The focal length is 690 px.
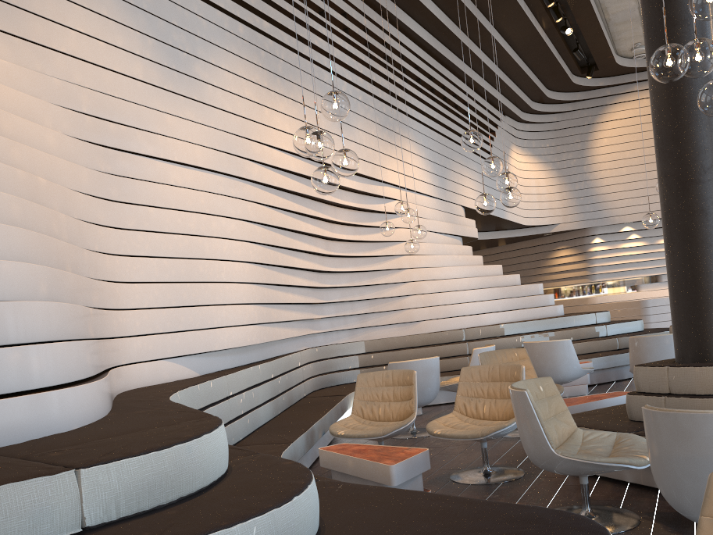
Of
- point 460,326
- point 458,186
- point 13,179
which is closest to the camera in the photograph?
point 13,179

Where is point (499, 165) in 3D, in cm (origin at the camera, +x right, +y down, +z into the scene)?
(115, -82, 570)

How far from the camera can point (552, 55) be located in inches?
536

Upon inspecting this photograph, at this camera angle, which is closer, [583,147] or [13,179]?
[13,179]

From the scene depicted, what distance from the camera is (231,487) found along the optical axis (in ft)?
6.89

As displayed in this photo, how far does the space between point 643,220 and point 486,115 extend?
23.6 feet

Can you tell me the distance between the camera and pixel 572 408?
5262 millimetres

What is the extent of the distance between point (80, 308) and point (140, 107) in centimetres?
203

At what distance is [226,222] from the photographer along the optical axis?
18.7 feet

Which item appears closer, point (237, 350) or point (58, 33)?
point (58, 33)

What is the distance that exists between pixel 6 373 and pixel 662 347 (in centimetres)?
568

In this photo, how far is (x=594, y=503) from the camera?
3.93 metres

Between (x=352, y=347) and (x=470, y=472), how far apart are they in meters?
4.21

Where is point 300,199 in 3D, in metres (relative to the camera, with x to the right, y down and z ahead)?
(-0.58, -0.69, 7.12)

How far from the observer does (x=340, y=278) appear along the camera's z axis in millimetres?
8582

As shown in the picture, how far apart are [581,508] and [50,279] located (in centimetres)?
306

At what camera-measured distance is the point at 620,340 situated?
9630mm

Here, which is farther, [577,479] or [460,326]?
[460,326]

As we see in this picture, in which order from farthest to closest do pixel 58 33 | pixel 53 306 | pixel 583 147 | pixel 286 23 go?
pixel 583 147, pixel 286 23, pixel 58 33, pixel 53 306

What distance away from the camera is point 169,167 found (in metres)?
5.15

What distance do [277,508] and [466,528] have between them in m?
0.59

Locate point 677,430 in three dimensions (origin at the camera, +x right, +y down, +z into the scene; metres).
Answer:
(1.18, 0.60, 2.51)

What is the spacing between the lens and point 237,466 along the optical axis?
7.95ft
